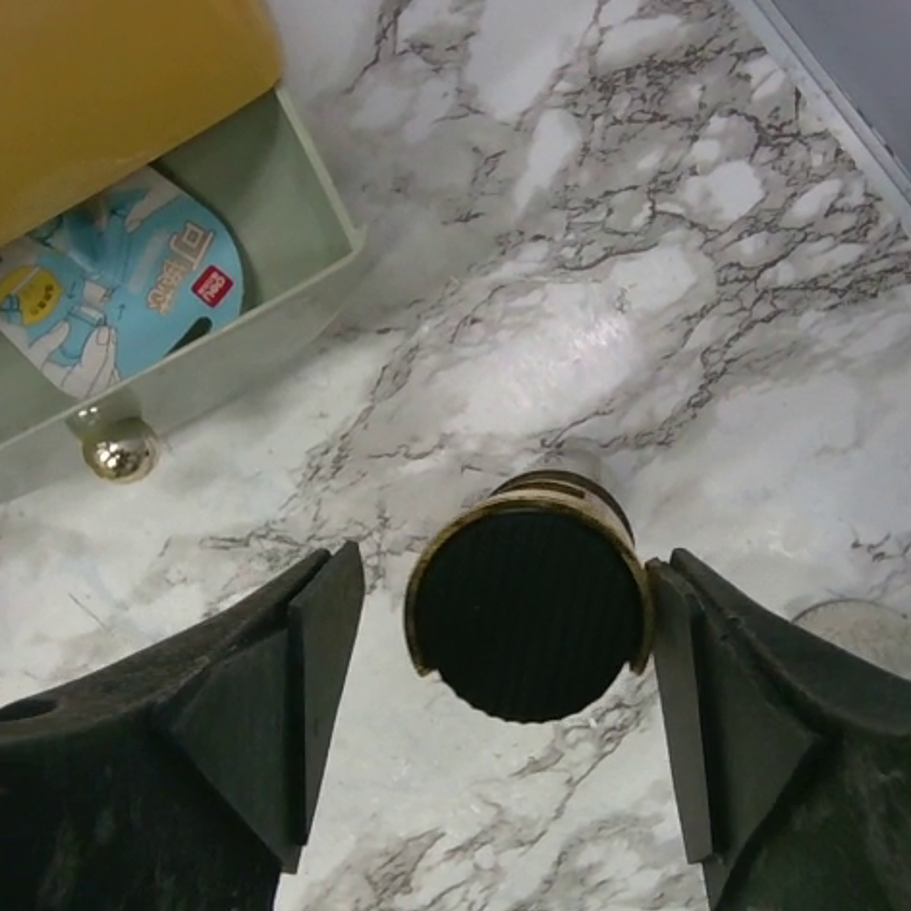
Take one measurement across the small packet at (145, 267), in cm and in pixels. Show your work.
Real size ~ 8.4 cm
Edges: (12, 342), (223, 225)
Size in the image = sqrt((223 - 12)**2 + (342 - 225)**2) = 241 px
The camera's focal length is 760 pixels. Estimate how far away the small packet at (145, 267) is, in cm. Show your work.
Distance = focal length * real size / size in the image = 760 * 8.4 / 241 = 26.5 cm
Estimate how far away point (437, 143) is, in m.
0.29
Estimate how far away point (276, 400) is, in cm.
30.5
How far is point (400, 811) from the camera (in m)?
0.31
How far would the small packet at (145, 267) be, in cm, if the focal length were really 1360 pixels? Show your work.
Distance = focal length * real size / size in the image = 1360 * 8.4 / 241 = 47.4 cm
